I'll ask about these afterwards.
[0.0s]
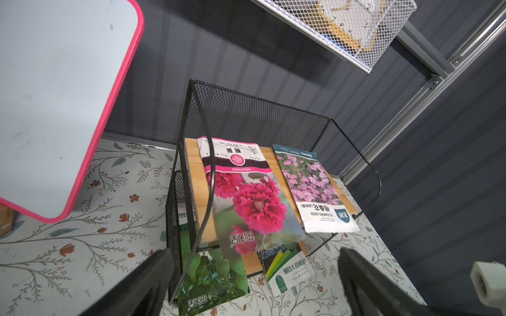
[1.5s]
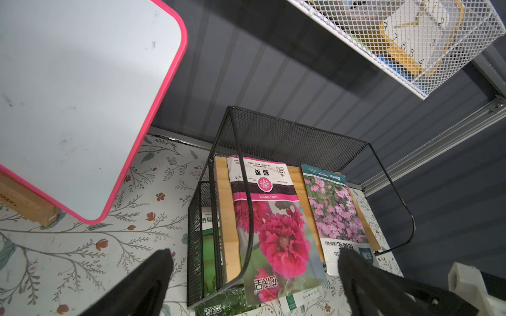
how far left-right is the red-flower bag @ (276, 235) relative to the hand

3.0 cm right.

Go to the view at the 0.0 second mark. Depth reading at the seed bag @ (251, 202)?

About 22.7 cm.

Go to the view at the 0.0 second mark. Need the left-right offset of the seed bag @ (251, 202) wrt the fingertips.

0.1 cm left.

